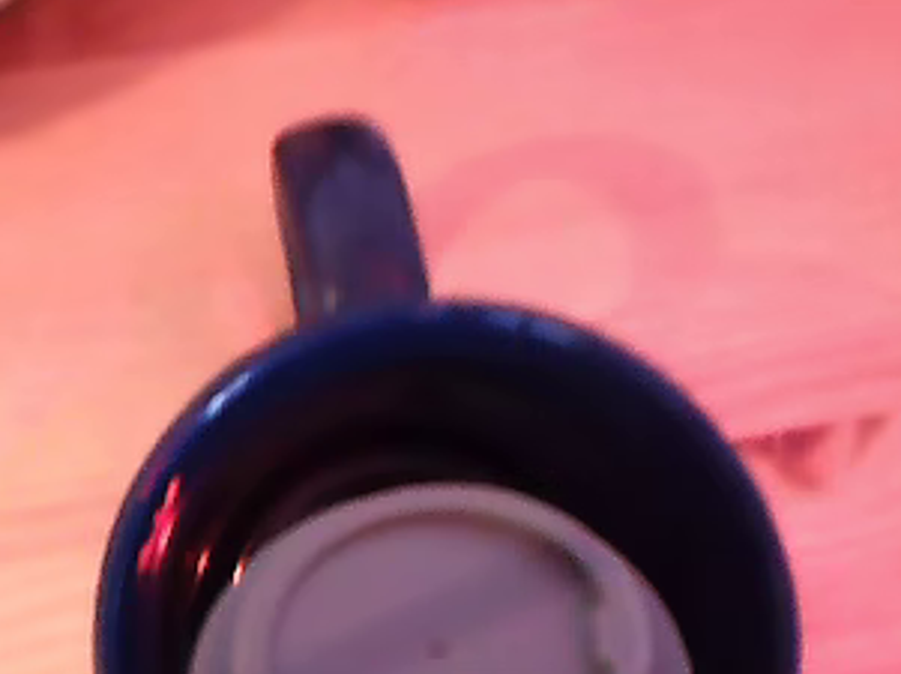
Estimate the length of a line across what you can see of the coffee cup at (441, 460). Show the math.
True size ~ 7.1 cm
Opposite edges: (146, 458), (742, 464)
Size in pixels = sqrt((742 - 146)**2 + (464 - 458)**2) = 596 px
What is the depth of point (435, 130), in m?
0.266
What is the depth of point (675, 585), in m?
0.174
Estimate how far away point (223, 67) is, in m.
0.266
